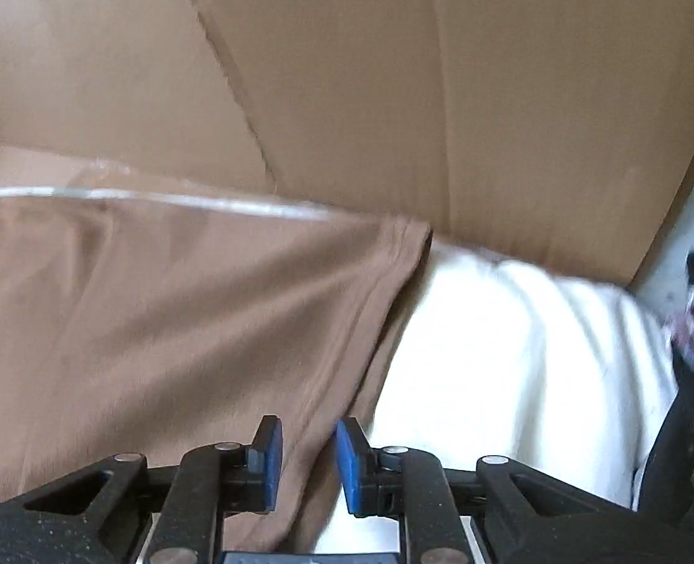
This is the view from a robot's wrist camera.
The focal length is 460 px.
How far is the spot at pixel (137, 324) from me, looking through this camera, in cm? 23.2 cm
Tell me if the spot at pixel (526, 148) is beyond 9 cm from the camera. yes
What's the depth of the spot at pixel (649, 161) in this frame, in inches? 6.2 in
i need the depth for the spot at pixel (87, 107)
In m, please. 0.345 m
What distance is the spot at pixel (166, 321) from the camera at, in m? 0.231 m
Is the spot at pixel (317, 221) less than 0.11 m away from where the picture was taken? no
